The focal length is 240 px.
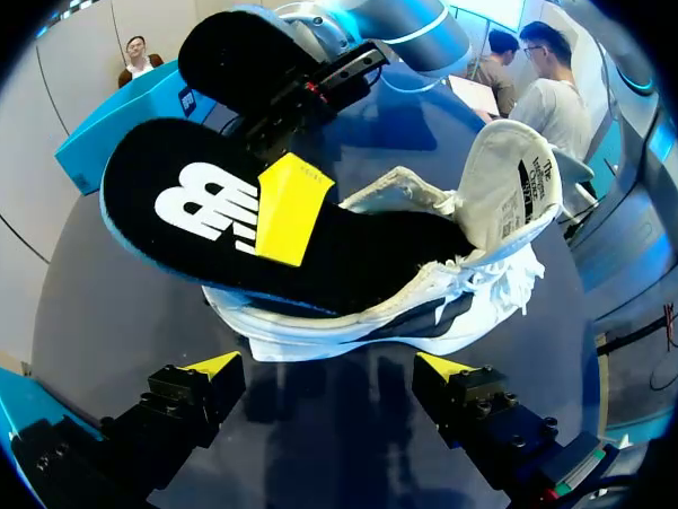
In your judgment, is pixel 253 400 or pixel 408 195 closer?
pixel 408 195

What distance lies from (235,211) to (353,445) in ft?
0.612

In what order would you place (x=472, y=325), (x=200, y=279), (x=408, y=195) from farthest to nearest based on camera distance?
(x=472, y=325), (x=408, y=195), (x=200, y=279)

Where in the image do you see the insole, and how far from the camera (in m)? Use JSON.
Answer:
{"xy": [195, 205], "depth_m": 0.064}

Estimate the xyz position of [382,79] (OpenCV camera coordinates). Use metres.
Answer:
(0.125, -0.481, 0.519)

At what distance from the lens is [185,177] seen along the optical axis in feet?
0.204

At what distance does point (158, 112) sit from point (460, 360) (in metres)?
0.483

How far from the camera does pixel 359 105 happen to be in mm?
407

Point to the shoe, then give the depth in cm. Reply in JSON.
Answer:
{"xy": [422, 295], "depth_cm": 10.8}

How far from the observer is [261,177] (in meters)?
0.088

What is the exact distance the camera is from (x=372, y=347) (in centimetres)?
18.9

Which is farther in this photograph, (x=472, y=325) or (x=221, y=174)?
(x=472, y=325)

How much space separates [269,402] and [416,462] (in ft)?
0.452

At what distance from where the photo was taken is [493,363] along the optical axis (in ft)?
0.591

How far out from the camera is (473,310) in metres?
0.154

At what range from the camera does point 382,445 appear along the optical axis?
145 mm

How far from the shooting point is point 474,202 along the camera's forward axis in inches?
4.85

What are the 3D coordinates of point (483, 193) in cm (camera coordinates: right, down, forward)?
(8.1, -3.5, 11.4)
